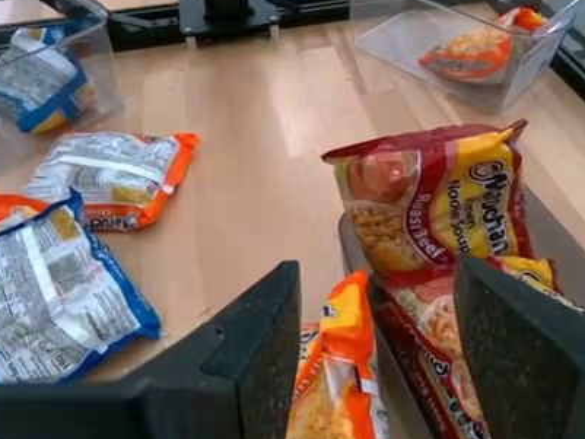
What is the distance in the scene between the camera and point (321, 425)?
25.6 cm

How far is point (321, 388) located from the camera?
0.26 m

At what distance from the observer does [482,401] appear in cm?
8.9

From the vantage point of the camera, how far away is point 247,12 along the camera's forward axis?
2.021 feet

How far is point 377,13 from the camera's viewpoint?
532 mm

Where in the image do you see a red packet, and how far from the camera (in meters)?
[434, 215], 0.293 meters

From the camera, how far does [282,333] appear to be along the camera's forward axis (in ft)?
0.27

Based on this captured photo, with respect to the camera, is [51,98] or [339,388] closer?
[339,388]

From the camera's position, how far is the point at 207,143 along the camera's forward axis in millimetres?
492

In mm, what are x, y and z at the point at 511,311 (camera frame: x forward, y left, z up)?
(76, -36, -15)

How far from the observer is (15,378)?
328 millimetres

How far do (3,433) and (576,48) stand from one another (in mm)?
2498

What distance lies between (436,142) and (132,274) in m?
0.26

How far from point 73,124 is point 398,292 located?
1.298 feet

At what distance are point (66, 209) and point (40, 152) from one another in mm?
159

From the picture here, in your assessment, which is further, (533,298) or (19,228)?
(19,228)

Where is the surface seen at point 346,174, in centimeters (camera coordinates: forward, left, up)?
(28.7, -3.3, 2.8)
